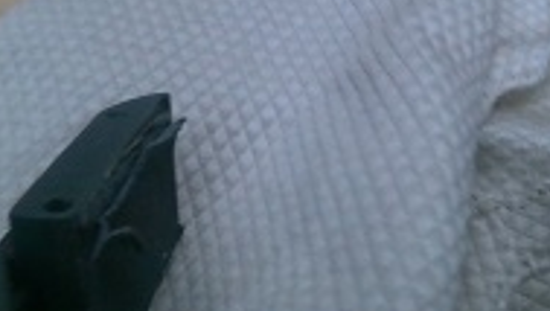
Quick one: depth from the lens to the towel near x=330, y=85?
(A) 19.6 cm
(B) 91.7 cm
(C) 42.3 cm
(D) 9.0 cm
D
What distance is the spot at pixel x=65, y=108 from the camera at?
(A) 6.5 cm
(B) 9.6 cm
B
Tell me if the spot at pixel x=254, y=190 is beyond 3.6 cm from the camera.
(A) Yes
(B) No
A
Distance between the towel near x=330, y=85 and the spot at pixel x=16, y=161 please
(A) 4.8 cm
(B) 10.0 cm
A
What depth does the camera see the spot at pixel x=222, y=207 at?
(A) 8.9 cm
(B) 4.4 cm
A
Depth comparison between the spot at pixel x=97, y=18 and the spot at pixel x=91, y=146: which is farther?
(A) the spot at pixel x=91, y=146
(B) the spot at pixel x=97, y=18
B
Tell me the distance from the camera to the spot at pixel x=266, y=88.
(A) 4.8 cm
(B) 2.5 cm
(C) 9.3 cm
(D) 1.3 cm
C
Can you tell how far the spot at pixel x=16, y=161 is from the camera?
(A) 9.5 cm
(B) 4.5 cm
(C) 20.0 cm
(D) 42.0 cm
A
